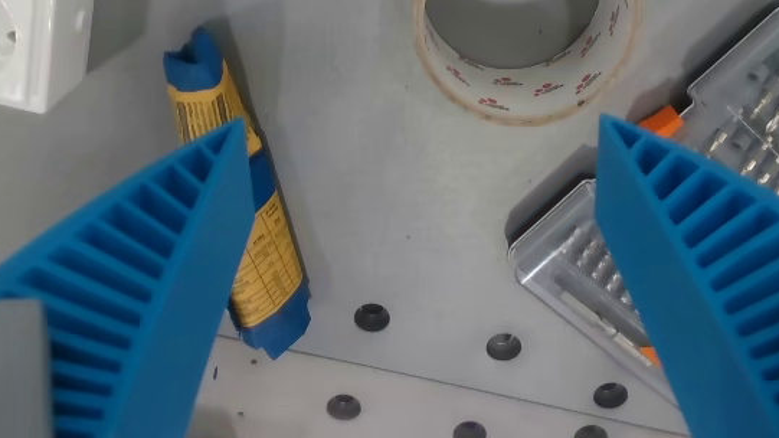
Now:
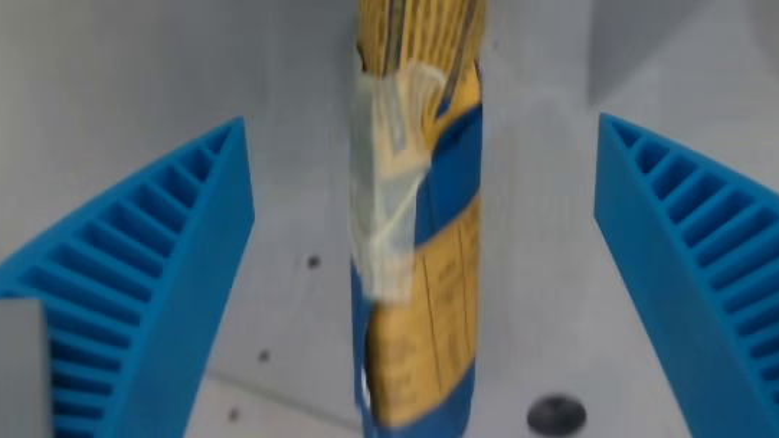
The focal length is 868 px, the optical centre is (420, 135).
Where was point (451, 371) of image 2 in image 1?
[280, 294]
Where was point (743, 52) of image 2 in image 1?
[397, 94]
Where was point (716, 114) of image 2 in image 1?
[396, 128]
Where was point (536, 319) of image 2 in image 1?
[339, 260]
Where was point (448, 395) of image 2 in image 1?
[281, 307]
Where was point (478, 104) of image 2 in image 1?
[260, 148]
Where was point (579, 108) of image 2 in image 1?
[321, 139]
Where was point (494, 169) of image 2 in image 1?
[287, 180]
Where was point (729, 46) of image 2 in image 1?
[389, 92]
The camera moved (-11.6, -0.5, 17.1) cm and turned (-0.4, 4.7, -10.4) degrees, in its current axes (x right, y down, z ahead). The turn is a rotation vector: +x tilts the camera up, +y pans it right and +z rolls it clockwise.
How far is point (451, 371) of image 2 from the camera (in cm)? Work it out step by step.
In image 1: (280, 294)
Lens distortion: small
With the camera's turn undone = (280, 294) rotated by (0.4, -4.7, 10.4) degrees = (180, 256)
Shift in x = 180 - 451 = -271 px
Pixels from centre = 180 - 420 = -240 px
Depth = (focal length · move right - pixels from centre · move ahead) / shift = (868 · (-11.6) - (-240) · 17.1) / (-271) = (-10068.8 - (-4104)) / (-271) = -5964.8 / (-271) = 22.0 cm
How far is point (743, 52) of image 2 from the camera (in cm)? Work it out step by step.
In image 1: (397, 94)
Lens distortion: small
With the camera's turn undone = (397, 94) rotated by (0.4, -4.7, 10.4) degrees = (334, 78)
Shift in x = 334 - 743 = -409 px
Pixels from centre = 334 - 420 = -86 px
Depth = (focal length · move right - pixels from centre · move ahead) / shift = (868 · (-11.6) - (-86) · 17.1) / (-409) = (-10068.8 - (-1470.6)) / (-409) = -8598.2 / (-409) = 21.0 cm
